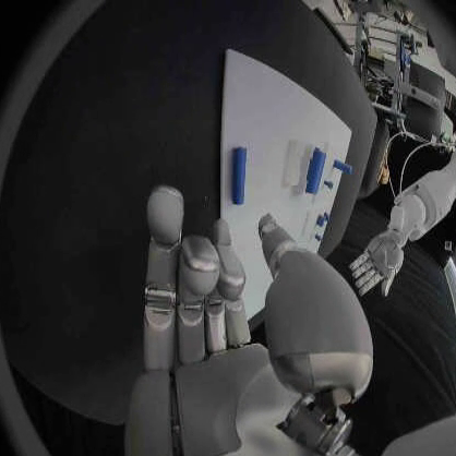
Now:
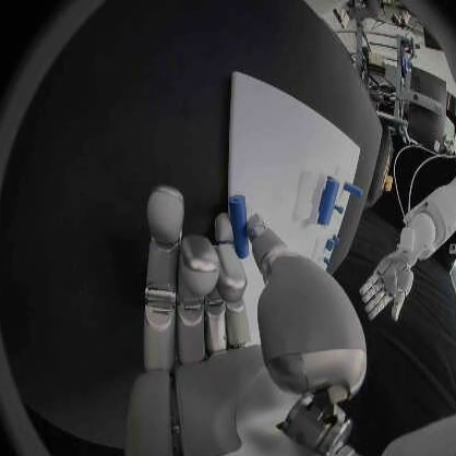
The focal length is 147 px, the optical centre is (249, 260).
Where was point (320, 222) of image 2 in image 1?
[308, 190]
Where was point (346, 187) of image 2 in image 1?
[337, 164]
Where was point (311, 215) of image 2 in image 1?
[299, 182]
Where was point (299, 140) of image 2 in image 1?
[287, 111]
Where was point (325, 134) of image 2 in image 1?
[314, 110]
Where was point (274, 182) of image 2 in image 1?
[264, 146]
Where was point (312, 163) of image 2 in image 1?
[301, 134]
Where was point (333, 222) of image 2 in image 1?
[323, 195]
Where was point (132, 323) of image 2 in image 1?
[128, 269]
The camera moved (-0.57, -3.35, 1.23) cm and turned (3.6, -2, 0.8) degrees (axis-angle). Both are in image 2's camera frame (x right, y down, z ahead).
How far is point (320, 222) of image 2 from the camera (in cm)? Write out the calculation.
Same point in image 1: (308, 190)
Lens distortion: too large to triangulate
Depth by eye ≈ 21.8 cm
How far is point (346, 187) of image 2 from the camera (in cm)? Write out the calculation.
Same point in image 1: (337, 164)
Lens distortion: too large to triangulate
Depth by eye ≈ 26.3 cm
